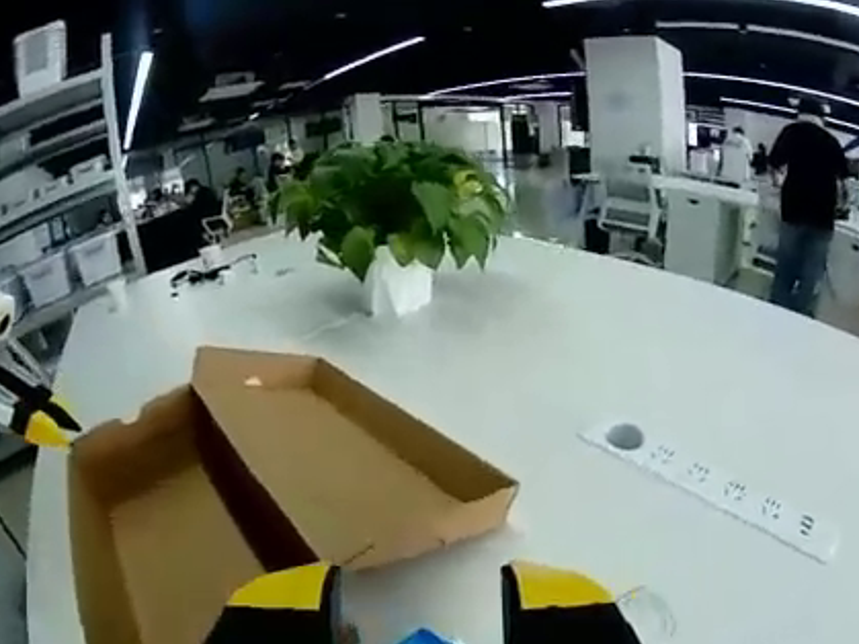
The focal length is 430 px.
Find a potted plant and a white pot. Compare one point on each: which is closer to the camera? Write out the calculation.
Potted plant: pixel (388, 206), depth ~ 58.5 cm
White pot: pixel (398, 288), depth ~ 69.4 cm
Compare the depths: 58.5 < 69.4
Closer to the camera: potted plant
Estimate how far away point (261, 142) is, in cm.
576.9
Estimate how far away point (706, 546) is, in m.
0.269
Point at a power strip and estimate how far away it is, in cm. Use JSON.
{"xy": [675, 466], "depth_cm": 35.1}
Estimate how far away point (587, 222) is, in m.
3.306
